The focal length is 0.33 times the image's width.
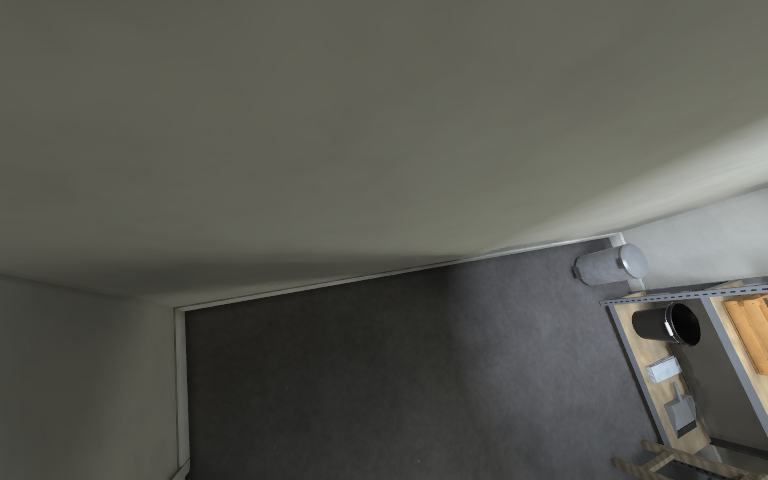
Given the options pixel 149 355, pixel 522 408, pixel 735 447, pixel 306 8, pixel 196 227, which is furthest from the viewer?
pixel 735 447

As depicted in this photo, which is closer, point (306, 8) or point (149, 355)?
point (306, 8)

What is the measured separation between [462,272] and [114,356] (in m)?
1.726

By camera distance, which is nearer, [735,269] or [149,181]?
[149,181]

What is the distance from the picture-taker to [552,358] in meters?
1.914

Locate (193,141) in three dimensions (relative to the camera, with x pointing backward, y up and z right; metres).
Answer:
(-0.301, 0.107, -0.207)

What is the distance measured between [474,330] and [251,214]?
5.459 ft

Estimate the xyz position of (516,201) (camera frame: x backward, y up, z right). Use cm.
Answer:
(-79.4, 11.0, 37.9)

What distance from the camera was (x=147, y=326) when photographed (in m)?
1.029

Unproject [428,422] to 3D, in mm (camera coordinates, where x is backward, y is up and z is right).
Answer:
(-1550, -1020, 249)

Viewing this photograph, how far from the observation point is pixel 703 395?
2013 millimetres

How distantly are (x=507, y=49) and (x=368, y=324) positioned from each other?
151.7 cm

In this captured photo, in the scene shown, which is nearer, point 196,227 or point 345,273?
point 196,227

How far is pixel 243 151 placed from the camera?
33.4cm

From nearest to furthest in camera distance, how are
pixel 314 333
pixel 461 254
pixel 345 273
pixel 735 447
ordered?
pixel 345 273 → pixel 314 333 → pixel 461 254 → pixel 735 447

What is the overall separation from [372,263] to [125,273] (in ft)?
2.733

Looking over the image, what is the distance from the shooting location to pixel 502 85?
31.9 centimetres

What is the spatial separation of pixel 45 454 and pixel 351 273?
1.044m

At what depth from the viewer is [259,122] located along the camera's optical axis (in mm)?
295

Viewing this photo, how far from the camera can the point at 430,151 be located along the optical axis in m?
0.427

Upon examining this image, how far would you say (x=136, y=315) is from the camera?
37.99 inches

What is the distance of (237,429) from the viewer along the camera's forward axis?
4.237ft

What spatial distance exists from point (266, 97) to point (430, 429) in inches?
70.24
